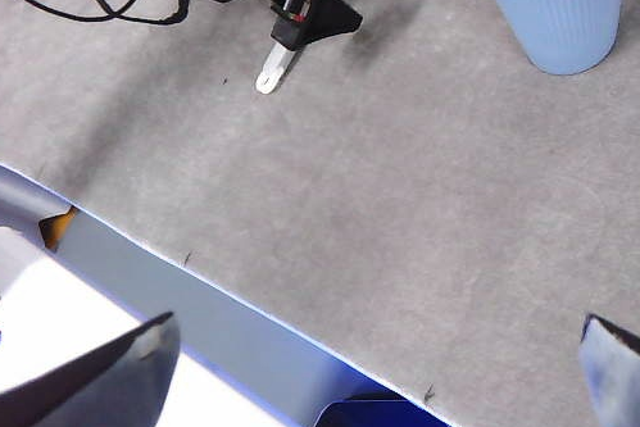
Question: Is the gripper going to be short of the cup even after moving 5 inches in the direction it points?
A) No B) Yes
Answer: B) Yes

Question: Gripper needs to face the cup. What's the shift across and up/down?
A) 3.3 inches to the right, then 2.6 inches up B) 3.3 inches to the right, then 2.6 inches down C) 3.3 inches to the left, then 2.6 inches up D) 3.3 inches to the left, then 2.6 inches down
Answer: A) 3.3 inches to the right, then 2.6 inches up

